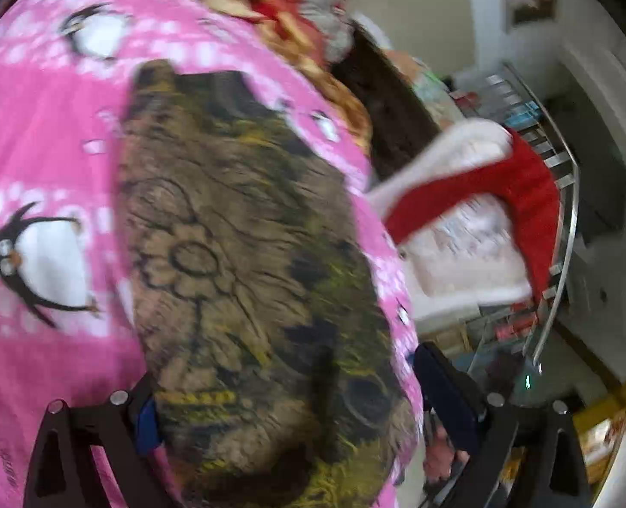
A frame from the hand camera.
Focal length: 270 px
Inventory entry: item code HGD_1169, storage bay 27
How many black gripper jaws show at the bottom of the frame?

Two.

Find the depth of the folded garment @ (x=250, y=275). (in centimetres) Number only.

11.7

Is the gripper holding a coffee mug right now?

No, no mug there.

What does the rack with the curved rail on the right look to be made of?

It looks like shiny metal, maybe steel.

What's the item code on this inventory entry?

The item code is HGD_1169.

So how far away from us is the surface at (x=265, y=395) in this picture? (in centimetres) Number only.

9.7

